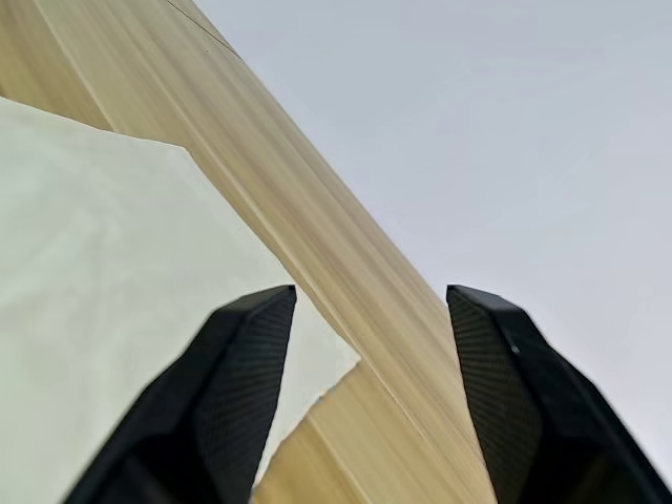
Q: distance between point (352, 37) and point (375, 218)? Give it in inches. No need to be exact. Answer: The distance is about 13 inches.
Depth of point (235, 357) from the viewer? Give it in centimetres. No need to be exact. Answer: Somewhere near 6 centimetres.
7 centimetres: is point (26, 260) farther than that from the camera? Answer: Yes
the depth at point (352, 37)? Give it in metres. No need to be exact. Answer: Roughly 0.57 metres.
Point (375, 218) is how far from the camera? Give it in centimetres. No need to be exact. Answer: 63 centimetres, roughly.
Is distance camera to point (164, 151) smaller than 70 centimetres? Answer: Yes
